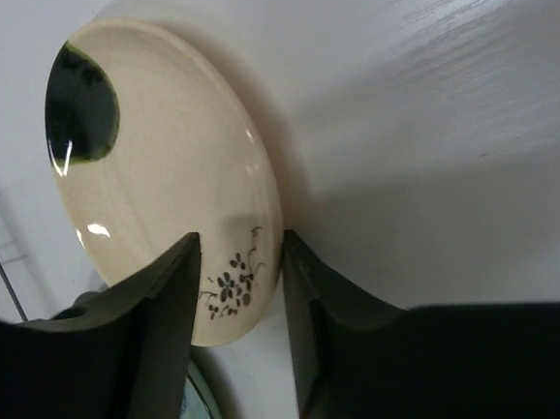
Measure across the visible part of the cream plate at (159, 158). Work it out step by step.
True size: about 14.6 cm
Edges: (99, 21), (232, 339)
Size in the image = sqrt((232 - 99)^2 + (339 - 21)^2) = 345 px
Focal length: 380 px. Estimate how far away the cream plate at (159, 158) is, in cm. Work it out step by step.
Depth = focal length * true size / size in the image = 380 * 14.6 / 345 = 16.1 cm
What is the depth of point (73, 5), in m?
0.188
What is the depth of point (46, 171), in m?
0.265
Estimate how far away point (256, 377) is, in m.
0.199
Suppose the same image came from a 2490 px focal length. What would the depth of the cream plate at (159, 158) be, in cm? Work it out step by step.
Depth = focal length * true size / size in the image = 2490 * 14.6 / 345 = 105.4 cm
